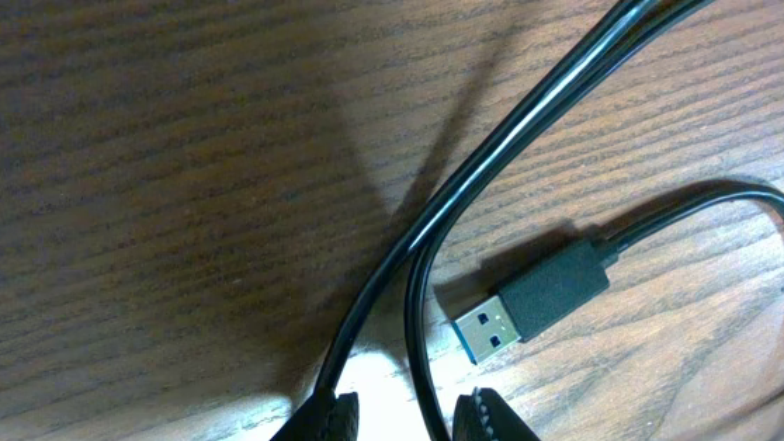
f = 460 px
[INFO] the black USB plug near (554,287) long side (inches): 1.7
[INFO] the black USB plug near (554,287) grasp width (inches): 0.6
